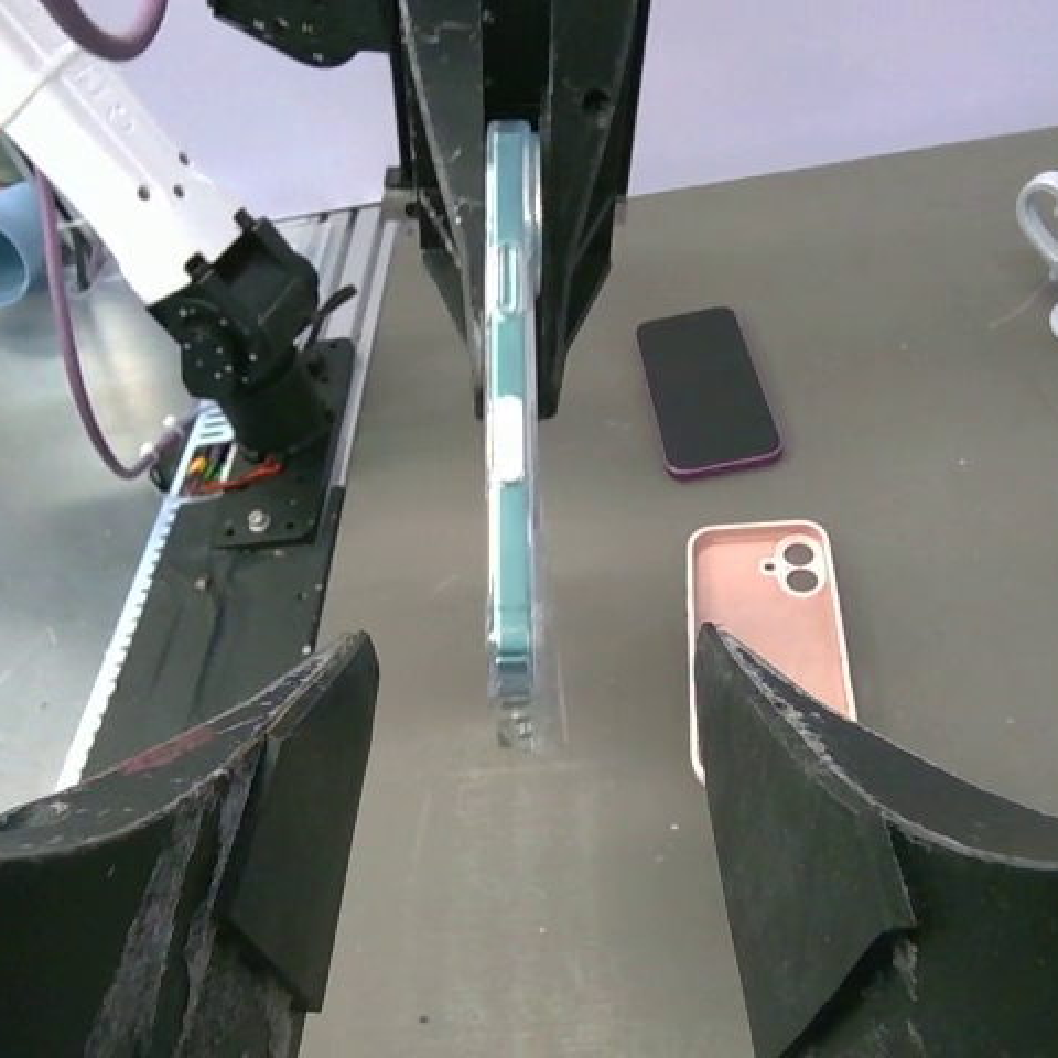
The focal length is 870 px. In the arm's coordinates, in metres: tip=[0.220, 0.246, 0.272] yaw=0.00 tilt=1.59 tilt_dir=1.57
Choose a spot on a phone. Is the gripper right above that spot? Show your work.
Phone: pixel (717, 424)
Going straight down, the gripper lands at: (545, 687)
Gap right in the image ≈ 0.072 m
Gap up in the image ≈ 0.319 m
Image right, in the arm's axes = (cos(yaw), sin(yaw)) = (cos(0.00), sin(0.00)) = (1.000, 0.000)
Image up, in the arm's axes = (-sin(yaw), cos(yaw)) = (0.000, 1.000)
Move = gap right · image right + gap up · image up = 0.072 · (1.000, 0.000) + 0.319 · (0.000, 1.000) = (0.072, 0.319) m
New position = tip + move = (0.220, 0.246) + (0.072, 0.319) = (0.292, 0.565) m
Length of the move = √(0.072² + 0.319²) = 0.327 m
Lined up (within 0.02 m)? 0.327 ≥ 0.02, so no
